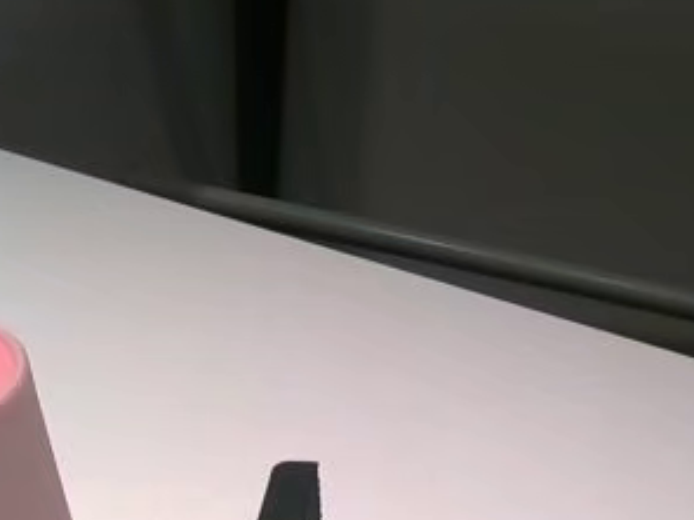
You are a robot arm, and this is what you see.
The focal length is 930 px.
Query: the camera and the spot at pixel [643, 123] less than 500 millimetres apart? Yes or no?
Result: no
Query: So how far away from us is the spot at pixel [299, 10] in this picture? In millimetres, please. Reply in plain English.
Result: The camera sees the spot at pixel [299, 10] at a depth of 931 millimetres.
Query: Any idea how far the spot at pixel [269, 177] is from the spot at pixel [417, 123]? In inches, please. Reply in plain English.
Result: Measured in 3D, the distance from the spot at pixel [269, 177] to the spot at pixel [417, 123] is 7.8 inches.
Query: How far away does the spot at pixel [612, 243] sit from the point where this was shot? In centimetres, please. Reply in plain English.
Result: Along the camera's viewing axis, the spot at pixel [612, 243] is 88.6 centimetres out.
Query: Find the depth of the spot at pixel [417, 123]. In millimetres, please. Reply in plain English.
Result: Looking through the camera, the spot at pixel [417, 123] is about 911 millimetres away.
